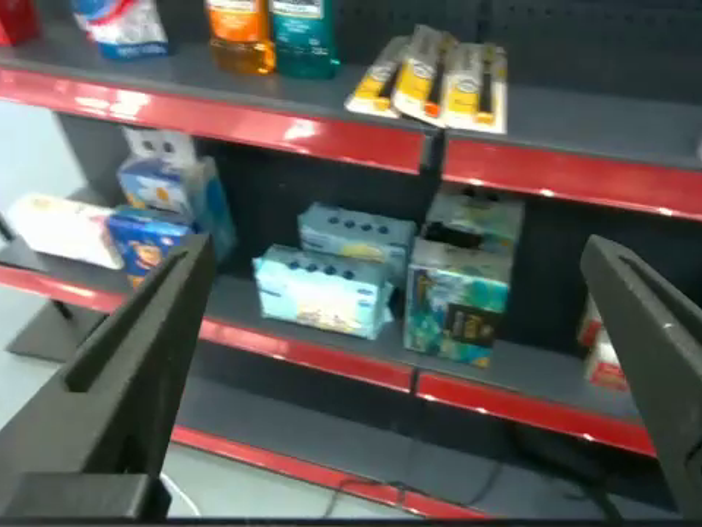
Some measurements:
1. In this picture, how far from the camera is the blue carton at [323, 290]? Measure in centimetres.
73.9
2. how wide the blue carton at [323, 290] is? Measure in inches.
4.7
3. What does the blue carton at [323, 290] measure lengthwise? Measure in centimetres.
20.9
